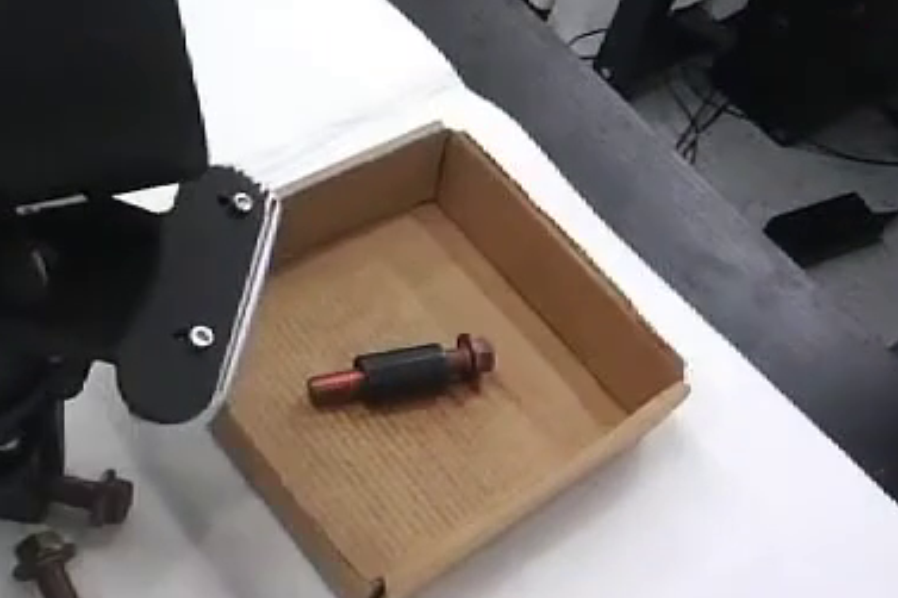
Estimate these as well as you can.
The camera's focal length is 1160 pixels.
(1) The cardboard box near column 563, row 282 width? Measure in millimeters. Format: JSON
Solution: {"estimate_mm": 162}
(2) please estimate depth for the cardboard box near column 563, row 282
Measure in millimeters. Format: JSON
Solution: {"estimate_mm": 476}
